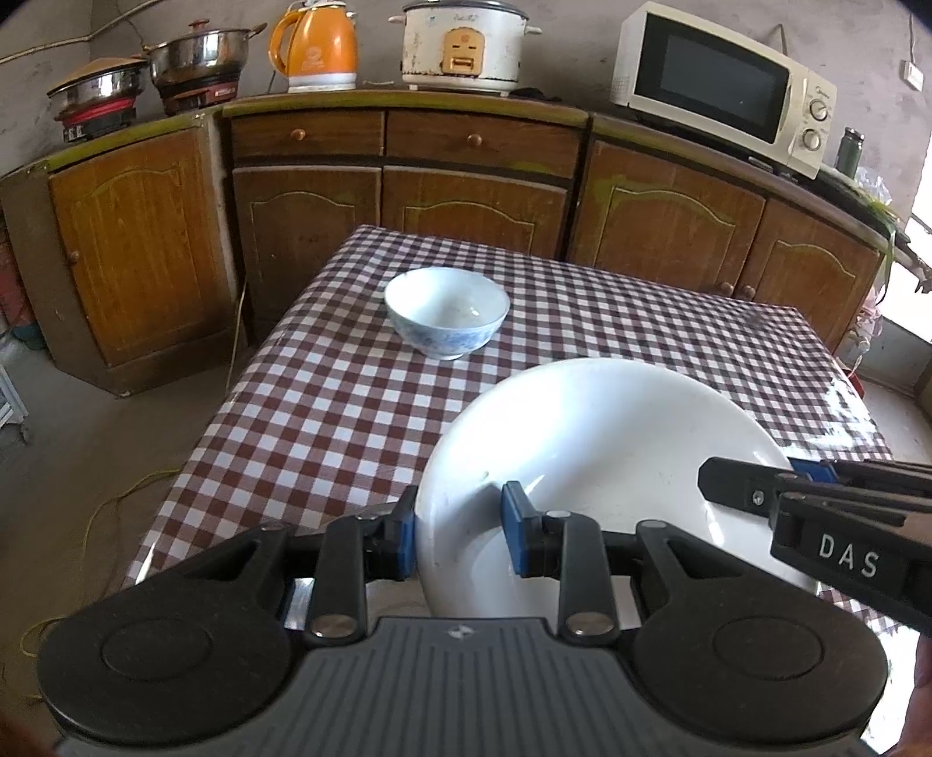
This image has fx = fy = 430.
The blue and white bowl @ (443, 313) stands 6.1 centimetres high.
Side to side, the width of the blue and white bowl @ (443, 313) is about 12.0 centimetres.
